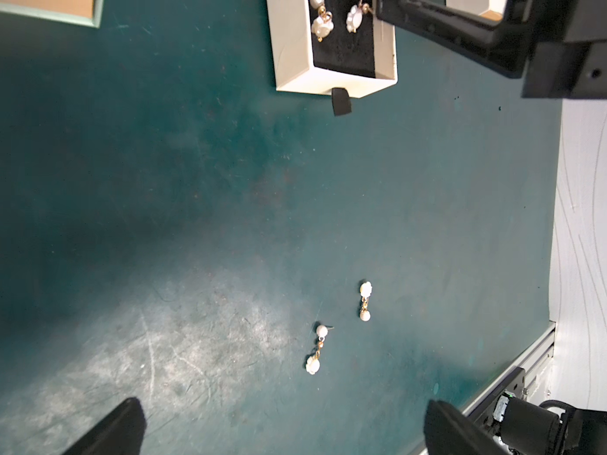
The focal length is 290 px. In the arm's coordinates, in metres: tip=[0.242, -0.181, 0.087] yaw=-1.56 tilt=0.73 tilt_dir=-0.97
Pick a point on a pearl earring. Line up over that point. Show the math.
Pearl earring: at (366, 286)
Where the gripper would land: (200, 344)
Offset right in the picture ≈ 0.134 m
Offset up in the picture ≈ 0.016 m
Picture right, in the arm's axes = (cos(yaw), sin(yaw)) = (cos(-1.56), sin(-1.56)) = (0.011, -1.000)
Picture up, in the arm's axes = (-sin(yaw), cos(yaw)) = (1.000, 0.011)
Move = offset right × picture right + offset up × picture up = 0.134 × (0.011, -1.000) + 0.016 × (1.000, 0.011) = (0.017, -0.134) m
New position = tip + move = (0.242, -0.181) + (0.017, -0.134) = (0.259, -0.315) m
Distance to move = √(0.017² + (-0.134)²) = 0.135 m
Lined up already (within 0.02 m)? 0.135 ≥ 0.02, so no
